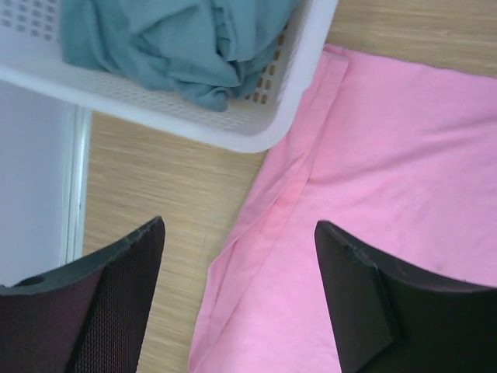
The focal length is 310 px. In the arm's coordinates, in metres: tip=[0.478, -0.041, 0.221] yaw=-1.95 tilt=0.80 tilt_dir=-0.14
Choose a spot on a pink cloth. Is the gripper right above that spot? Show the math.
Pink cloth: pixel (387, 153)
Where the gripper would land: (287, 185)
Offset right in the image: about 0.105 m
Offset up in the image: about 0.036 m
Image right, in the arm's axes = (cos(yaw), sin(yaw)) = (cos(-1.95), sin(-1.95)) = (-0.370, -0.929)
Image up, in the arm's axes = (-sin(yaw), cos(yaw)) = (0.929, -0.370)
Move = offset right * image right + offset up * image up = 0.105 * (-0.370, -0.929) + 0.036 * (0.929, -0.370) = (-0.005, -0.111) m
Goal = tip + move = (0.478, -0.041) + (-0.005, -0.111) = (0.473, -0.152) m
Distance to move = sqrt((-0.005)^2 + (-0.111)^2) = 0.111 m
Lined up (within 0.02 m)? 0.111 >= 0.02, so no
